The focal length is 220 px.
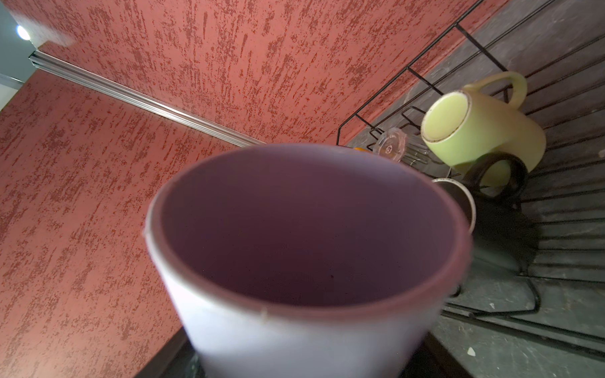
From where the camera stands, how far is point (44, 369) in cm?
49.1

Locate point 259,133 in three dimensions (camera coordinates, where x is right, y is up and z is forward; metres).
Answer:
(-0.158, 0.188, 0.819)

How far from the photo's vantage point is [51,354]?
1.645 ft

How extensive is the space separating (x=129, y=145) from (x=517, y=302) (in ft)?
3.030

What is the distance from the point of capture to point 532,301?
0.794 feet

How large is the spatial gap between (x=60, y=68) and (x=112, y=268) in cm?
57.3

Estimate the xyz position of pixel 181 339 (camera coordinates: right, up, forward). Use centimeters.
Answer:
(-3.8, -4.4, 7.0)

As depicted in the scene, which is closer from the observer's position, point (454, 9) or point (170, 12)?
point (454, 9)

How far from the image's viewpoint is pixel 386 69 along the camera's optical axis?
0.526m

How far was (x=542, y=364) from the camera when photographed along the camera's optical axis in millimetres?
222

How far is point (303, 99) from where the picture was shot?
0.643m

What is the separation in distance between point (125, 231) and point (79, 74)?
470mm

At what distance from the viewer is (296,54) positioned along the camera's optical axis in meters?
0.524

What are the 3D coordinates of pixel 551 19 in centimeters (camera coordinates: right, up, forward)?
(32.8, 20.8, 30.2)

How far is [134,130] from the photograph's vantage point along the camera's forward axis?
2.320 ft

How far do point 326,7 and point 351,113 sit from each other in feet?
0.906

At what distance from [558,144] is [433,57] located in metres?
0.312

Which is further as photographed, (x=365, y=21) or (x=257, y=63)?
(x=257, y=63)

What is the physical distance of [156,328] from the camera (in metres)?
0.594

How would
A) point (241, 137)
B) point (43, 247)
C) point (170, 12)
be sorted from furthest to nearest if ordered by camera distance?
1. point (241, 137)
2. point (43, 247)
3. point (170, 12)

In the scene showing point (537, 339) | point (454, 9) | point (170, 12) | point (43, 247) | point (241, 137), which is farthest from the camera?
point (241, 137)

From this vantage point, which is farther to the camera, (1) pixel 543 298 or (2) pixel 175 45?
(2) pixel 175 45

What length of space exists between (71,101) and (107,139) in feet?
0.467
